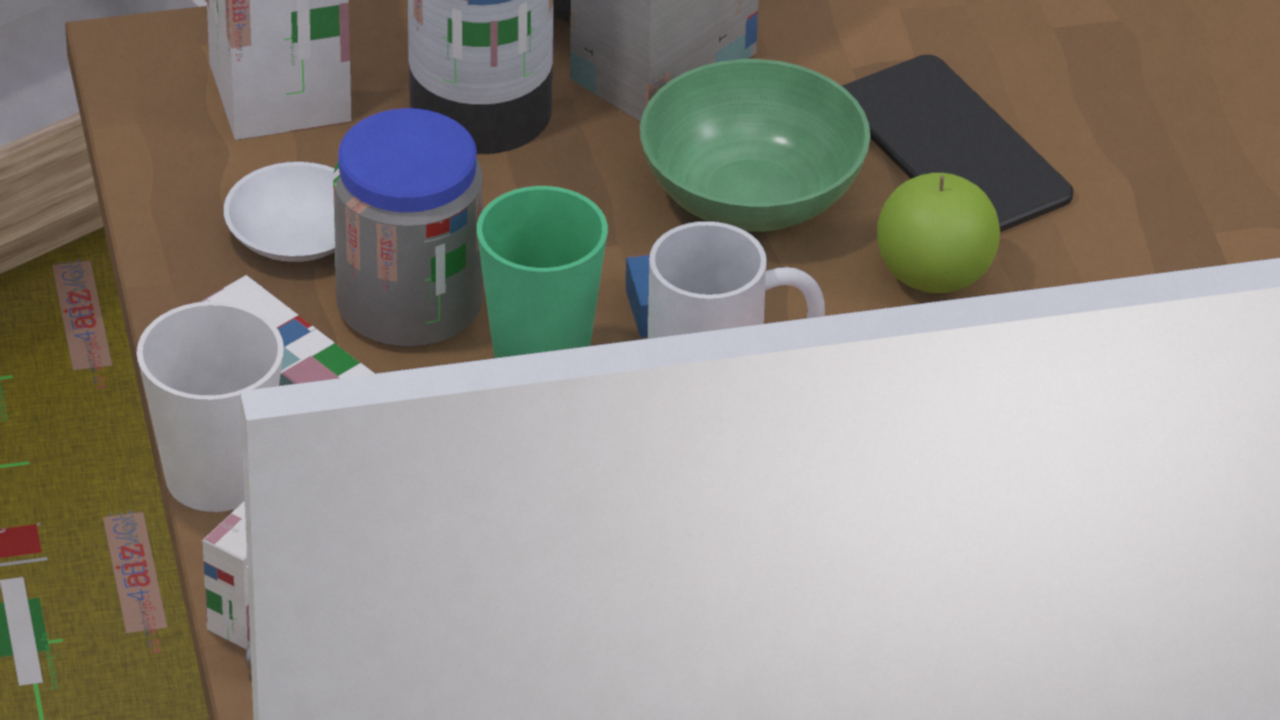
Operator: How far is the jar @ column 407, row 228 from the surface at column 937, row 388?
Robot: 65 cm
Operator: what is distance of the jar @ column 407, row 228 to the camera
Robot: 325 cm
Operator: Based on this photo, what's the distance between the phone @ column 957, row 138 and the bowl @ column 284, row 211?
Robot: 41 cm
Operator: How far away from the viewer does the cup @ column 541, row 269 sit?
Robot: 321 cm
